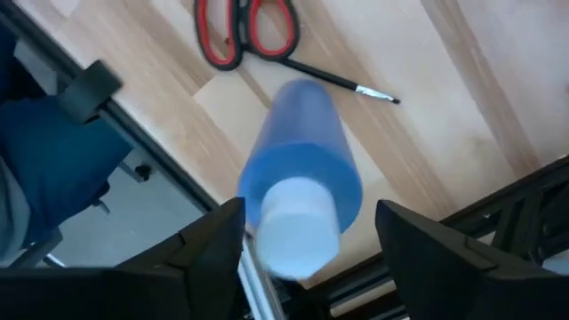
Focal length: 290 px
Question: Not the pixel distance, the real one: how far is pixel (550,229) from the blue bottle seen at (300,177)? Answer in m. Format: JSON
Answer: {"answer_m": 0.272}

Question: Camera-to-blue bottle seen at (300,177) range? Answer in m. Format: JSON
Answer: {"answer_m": 0.104}

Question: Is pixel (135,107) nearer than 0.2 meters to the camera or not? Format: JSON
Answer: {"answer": false}

